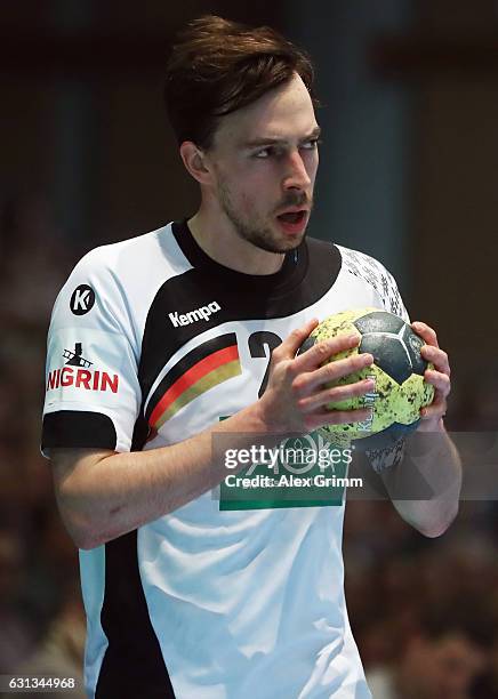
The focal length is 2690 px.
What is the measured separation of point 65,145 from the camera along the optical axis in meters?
14.8

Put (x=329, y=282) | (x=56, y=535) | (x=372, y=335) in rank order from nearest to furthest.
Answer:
1. (x=372, y=335)
2. (x=329, y=282)
3. (x=56, y=535)

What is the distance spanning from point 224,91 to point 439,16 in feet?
30.1

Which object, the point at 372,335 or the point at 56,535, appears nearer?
the point at 372,335

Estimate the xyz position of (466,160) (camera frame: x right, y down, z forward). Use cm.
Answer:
(124, -108, 1530)

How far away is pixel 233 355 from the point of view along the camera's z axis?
5836 mm

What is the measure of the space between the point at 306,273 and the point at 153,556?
0.86m

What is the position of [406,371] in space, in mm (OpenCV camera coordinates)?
(303, 43, 5176)

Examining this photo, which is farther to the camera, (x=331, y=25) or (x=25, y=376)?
(x=331, y=25)

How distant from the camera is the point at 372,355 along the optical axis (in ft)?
16.9

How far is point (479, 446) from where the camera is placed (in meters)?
7.57

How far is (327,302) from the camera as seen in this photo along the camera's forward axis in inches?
242

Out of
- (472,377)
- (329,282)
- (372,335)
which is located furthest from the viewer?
(472,377)

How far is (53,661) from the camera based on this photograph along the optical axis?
8508 millimetres

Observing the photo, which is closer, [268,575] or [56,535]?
[268,575]

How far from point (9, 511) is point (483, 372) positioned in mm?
3369

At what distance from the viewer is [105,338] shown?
5.62 metres

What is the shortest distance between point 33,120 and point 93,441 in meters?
9.48

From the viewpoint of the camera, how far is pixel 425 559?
10.2m

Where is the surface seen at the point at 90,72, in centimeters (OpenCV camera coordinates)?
(-87, -153, 1486)

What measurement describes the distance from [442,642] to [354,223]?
5414 mm

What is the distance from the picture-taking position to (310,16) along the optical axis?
14.3 meters

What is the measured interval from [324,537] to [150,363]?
0.54 metres
